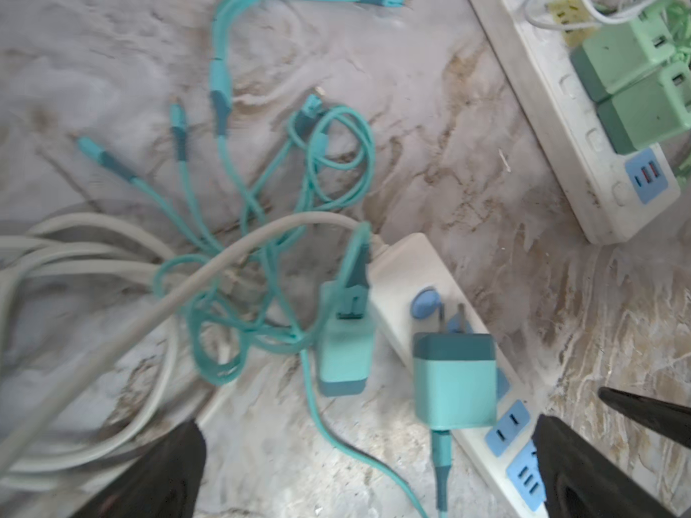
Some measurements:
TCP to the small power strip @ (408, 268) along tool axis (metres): 0.111
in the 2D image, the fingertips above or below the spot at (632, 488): above
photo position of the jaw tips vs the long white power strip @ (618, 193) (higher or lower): lower
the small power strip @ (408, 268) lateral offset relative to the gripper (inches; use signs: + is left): -0.9
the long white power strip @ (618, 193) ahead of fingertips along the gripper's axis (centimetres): 17.6
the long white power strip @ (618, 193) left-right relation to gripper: right
